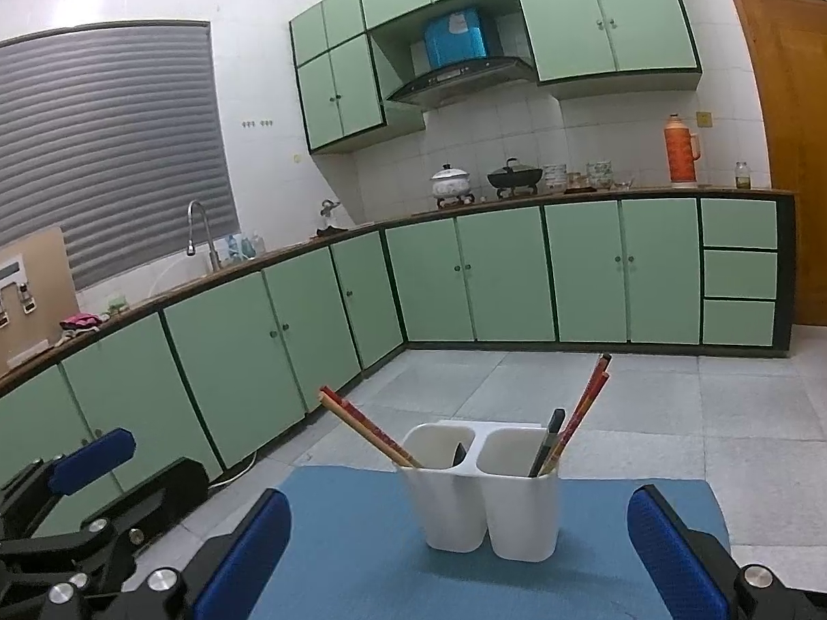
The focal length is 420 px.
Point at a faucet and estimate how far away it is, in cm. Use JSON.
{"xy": [191, 249], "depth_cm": 149.6}
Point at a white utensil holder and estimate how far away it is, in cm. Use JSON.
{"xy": [471, 497], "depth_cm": 37.2}
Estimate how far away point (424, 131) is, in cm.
244.7
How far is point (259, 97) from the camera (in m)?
1.957
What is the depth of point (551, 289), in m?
2.010
